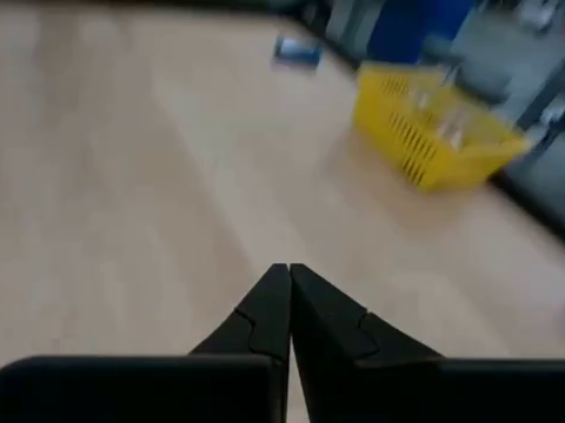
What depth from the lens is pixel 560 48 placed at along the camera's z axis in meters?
3.831

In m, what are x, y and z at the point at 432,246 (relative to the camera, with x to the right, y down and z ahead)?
(0.123, 0.029, 0.326)

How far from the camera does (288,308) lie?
0.077m

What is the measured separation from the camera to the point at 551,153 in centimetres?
255.3

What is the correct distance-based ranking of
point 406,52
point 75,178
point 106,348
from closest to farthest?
1. point 106,348
2. point 75,178
3. point 406,52

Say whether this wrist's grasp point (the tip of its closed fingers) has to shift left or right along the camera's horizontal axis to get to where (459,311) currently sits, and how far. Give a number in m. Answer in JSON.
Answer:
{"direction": "right", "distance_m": 0.124}

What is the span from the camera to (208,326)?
21.7cm

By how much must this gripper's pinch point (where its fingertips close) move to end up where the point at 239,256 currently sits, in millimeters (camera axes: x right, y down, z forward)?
(-31, 13, 150)

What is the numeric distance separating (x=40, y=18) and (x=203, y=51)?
195mm

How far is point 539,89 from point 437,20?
0.790 metres

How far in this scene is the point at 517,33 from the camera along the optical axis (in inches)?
163.67

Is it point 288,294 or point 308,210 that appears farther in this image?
point 308,210

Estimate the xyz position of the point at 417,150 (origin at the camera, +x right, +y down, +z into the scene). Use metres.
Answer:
(0.125, -0.056, 0.366)

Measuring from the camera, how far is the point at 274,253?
10.66 inches

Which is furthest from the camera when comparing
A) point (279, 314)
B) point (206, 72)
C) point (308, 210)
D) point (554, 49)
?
point (554, 49)

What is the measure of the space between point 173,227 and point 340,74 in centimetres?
37.8

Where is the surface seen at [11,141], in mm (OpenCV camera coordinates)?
(-208, -54, 274)

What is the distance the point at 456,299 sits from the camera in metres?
0.290

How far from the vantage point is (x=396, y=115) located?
380 mm

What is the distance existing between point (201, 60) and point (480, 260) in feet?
1.217

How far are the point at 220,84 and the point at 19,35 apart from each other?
22.3cm

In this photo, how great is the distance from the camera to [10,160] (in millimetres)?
261

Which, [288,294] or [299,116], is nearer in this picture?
[288,294]

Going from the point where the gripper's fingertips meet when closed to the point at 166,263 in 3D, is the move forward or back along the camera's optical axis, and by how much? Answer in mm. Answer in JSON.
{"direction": "forward", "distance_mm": 128}

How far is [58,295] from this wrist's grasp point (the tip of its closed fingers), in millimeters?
160

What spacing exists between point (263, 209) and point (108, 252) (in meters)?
0.119

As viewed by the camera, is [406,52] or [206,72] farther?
[406,52]
